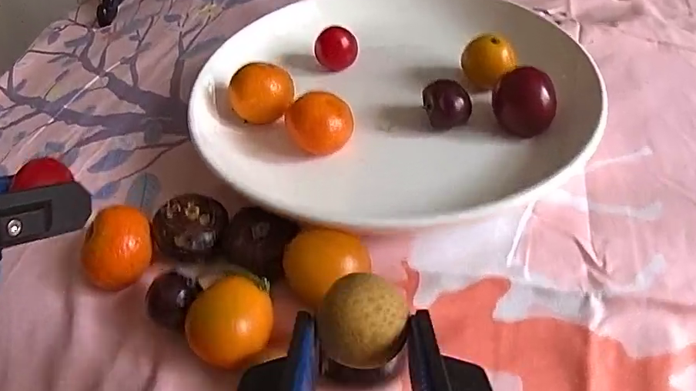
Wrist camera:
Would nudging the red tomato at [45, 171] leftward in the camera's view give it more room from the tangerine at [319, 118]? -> Yes.
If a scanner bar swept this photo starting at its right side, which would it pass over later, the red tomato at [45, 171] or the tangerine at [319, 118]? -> The red tomato.
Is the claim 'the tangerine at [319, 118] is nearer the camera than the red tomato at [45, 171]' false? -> Yes.
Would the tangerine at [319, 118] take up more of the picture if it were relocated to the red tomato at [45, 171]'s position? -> Yes.
